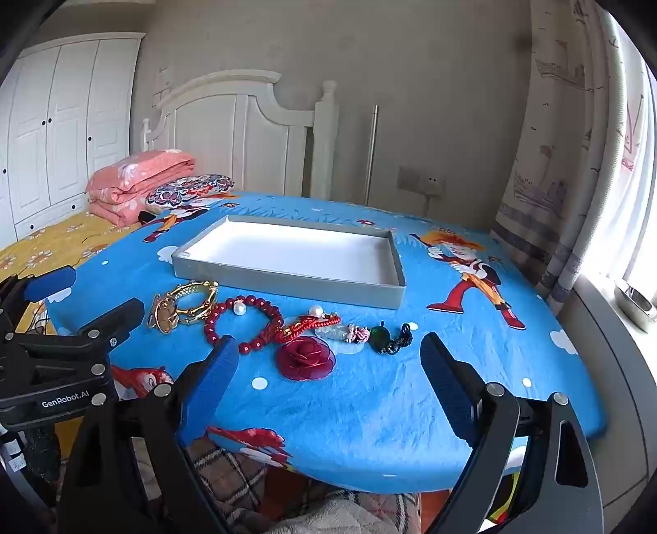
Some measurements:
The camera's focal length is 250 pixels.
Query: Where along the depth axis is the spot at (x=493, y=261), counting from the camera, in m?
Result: Maybe 0.444 meters.
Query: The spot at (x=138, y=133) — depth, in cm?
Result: I'd say 141.9 centimeters.
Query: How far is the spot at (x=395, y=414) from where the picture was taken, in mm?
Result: I'd estimate 169 millimeters.
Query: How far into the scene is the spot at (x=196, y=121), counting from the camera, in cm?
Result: 108.8 centimeters or so.
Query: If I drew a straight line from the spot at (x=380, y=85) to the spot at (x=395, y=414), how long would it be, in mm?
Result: It's about 1012 millimeters.
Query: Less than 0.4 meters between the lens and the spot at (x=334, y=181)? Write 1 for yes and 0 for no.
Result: 0
